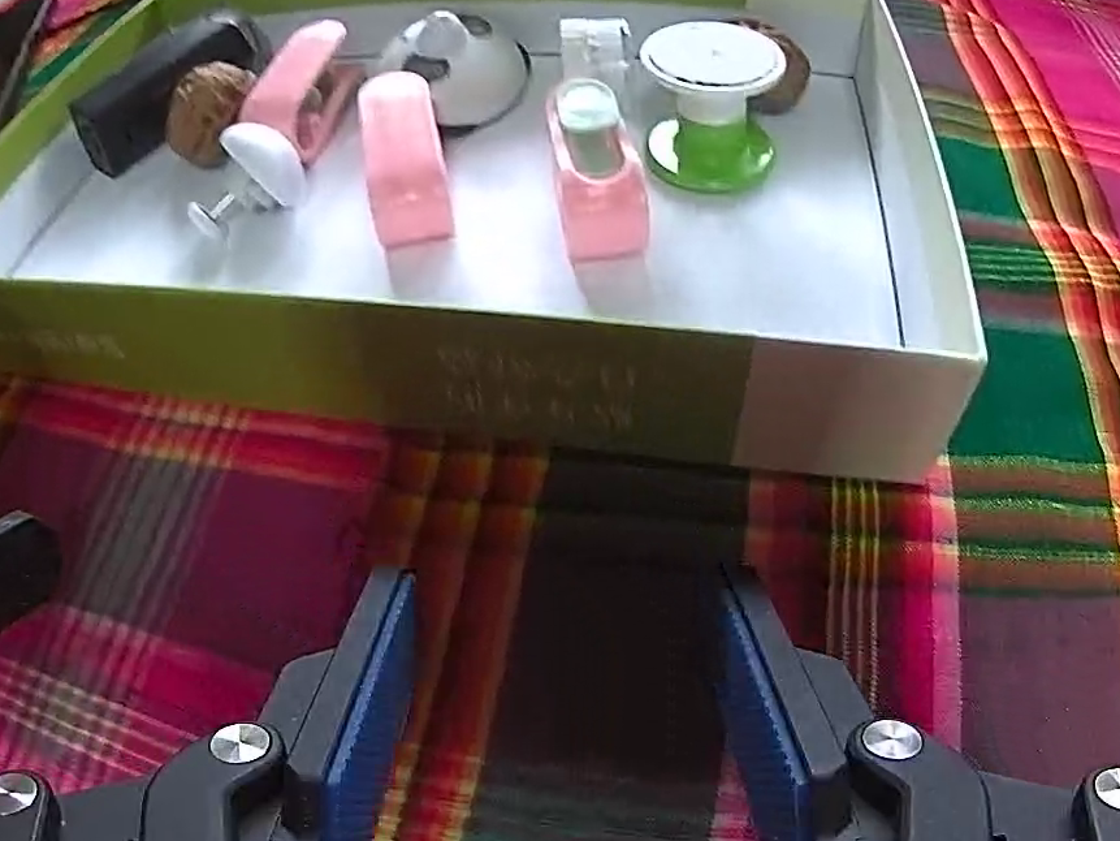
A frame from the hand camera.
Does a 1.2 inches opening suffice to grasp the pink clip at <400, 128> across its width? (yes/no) yes
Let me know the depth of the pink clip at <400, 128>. 17.7 centimetres
